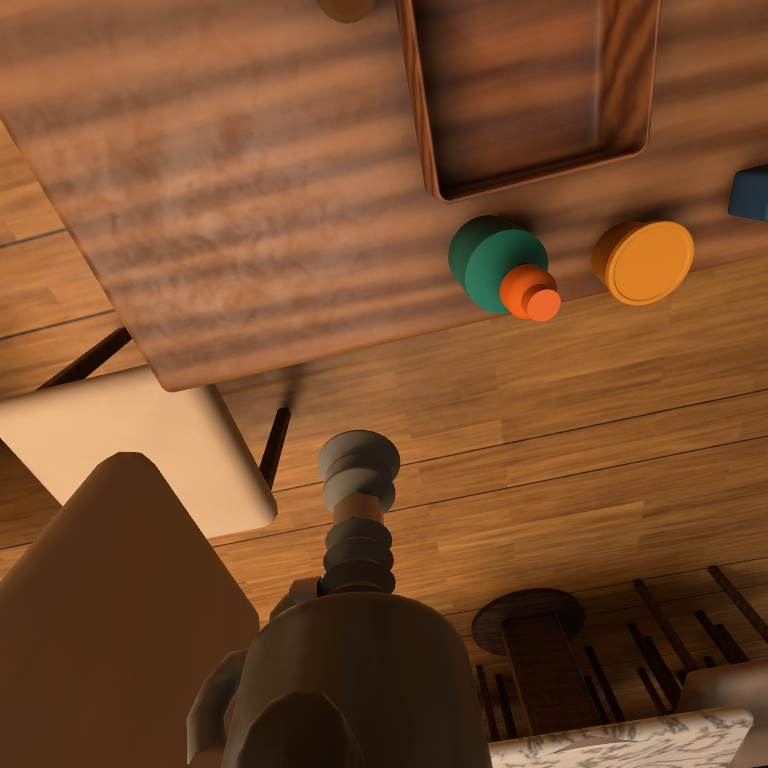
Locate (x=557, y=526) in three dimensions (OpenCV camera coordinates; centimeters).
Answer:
(84.8, 69.6, 197.7)

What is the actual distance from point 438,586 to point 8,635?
2.078 metres

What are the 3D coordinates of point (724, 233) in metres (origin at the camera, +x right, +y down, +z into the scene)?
(0.427, -0.189, 0.507)

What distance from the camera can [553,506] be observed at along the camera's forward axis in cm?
190.4

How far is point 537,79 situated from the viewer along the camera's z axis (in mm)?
415

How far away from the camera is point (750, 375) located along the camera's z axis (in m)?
1.583

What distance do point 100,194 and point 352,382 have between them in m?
1.098

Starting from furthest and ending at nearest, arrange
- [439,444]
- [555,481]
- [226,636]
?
[555,481] > [439,444] > [226,636]

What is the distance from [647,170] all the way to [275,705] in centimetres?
59.8

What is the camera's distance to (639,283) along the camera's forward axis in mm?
469

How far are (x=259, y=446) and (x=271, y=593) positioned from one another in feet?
3.244

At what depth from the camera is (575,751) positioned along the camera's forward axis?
1475 millimetres

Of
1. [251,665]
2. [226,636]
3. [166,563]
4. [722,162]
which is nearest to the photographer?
[251,665]

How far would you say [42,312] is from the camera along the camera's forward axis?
132.2cm

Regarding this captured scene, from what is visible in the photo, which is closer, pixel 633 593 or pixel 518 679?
pixel 518 679

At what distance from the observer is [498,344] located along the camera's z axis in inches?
57.54

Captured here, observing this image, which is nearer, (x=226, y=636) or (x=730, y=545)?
(x=226, y=636)

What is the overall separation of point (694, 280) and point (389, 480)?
1691 mm

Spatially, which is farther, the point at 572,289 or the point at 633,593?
the point at 633,593

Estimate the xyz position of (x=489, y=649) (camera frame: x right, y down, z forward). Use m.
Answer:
(0.643, 1.618, 2.465)

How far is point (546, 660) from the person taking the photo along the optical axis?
2.068 m

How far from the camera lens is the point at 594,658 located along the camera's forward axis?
2499 millimetres

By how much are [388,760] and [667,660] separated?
3.743 m
